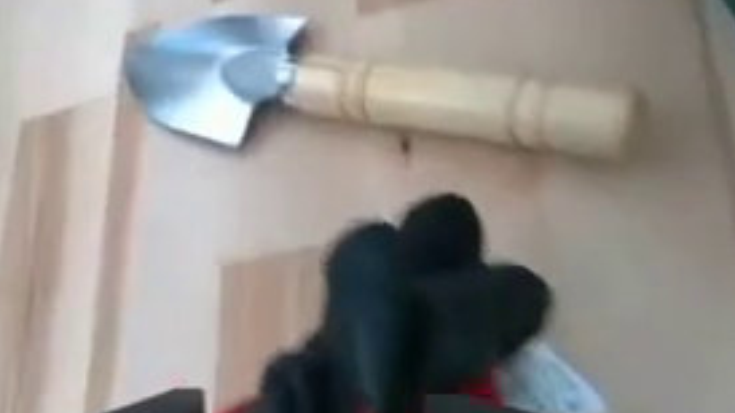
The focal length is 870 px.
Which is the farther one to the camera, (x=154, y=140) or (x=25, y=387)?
(x=154, y=140)

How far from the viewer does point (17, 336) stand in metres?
0.262

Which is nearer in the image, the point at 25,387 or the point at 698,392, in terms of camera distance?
the point at 698,392

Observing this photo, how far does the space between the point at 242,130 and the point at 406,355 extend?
13.6 centimetres

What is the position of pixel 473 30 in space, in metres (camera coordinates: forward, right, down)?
(0.254, 0.028, -0.048)

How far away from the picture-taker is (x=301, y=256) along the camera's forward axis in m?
0.239

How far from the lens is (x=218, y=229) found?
254 millimetres

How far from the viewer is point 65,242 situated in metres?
0.273

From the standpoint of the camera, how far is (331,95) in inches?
9.74

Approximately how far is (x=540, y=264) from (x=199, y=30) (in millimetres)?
144

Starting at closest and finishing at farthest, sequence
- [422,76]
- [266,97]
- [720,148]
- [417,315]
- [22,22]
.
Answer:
[417,315], [720,148], [422,76], [266,97], [22,22]

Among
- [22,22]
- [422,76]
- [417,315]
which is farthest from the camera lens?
[22,22]

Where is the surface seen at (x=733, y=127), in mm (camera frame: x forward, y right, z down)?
(216, 82, -17)

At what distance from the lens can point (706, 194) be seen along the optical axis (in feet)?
0.688

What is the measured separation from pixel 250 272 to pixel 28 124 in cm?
12.0

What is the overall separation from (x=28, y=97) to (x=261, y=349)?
5.91 inches

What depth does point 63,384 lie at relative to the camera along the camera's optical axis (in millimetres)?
248

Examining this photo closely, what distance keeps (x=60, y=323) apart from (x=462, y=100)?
137 mm

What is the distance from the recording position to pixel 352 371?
0.149 metres

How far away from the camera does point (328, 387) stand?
154 millimetres

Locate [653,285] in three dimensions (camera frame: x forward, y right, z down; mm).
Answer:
(204, 62, 18)

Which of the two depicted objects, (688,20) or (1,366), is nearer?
(688,20)
